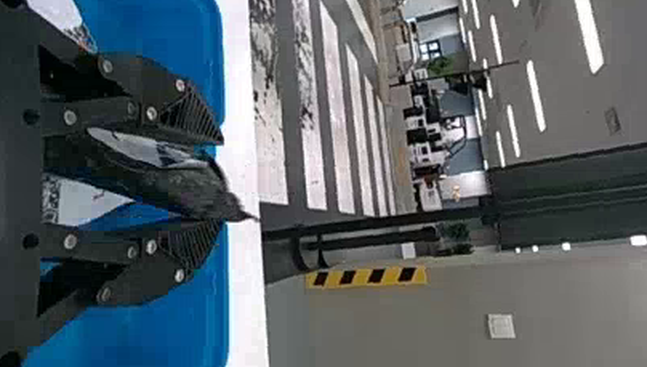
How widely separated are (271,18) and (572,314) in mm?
2543

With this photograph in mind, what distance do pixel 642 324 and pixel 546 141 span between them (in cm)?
463.9

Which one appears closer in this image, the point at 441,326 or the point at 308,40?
the point at 441,326

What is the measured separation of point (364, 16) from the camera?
5.797 m

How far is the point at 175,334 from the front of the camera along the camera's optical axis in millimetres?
237

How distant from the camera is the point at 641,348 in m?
1.668

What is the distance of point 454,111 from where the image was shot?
9.512 meters

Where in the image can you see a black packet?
(176, 183)

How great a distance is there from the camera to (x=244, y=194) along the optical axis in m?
0.446

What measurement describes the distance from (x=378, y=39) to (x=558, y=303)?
5.855 meters

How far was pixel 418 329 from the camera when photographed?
2040mm

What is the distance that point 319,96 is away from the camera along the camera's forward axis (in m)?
3.051

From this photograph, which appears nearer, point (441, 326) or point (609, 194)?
point (609, 194)

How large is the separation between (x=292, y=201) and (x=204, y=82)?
2057 mm

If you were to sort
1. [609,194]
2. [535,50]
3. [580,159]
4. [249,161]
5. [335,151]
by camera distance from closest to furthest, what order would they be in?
[249,161] → [609,194] → [580,159] → [335,151] → [535,50]

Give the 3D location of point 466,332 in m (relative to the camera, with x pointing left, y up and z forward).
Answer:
(-0.811, -0.844, 1.948)

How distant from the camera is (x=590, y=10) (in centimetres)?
349.8

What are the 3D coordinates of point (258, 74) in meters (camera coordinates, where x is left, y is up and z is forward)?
(0.395, 0.666, 2.124)
